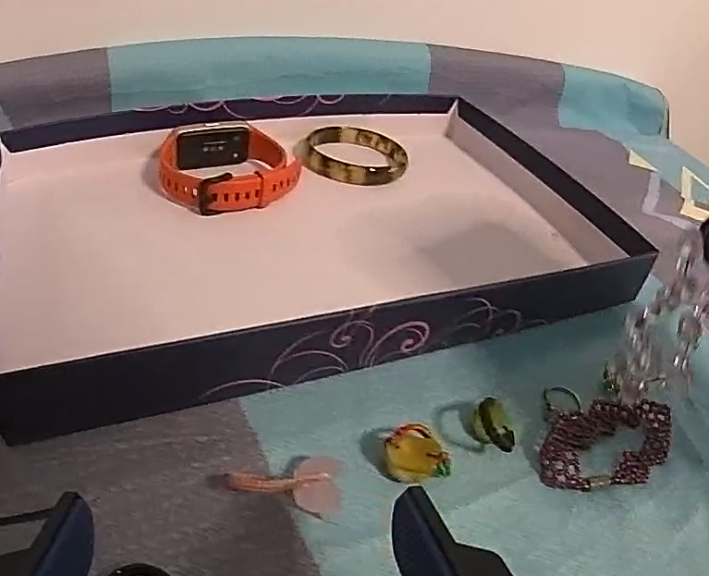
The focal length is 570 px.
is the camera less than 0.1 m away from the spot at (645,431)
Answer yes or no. no
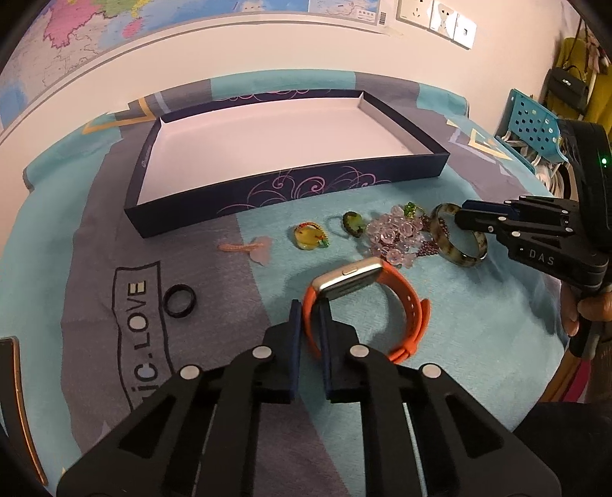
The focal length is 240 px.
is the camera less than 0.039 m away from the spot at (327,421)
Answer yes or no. no
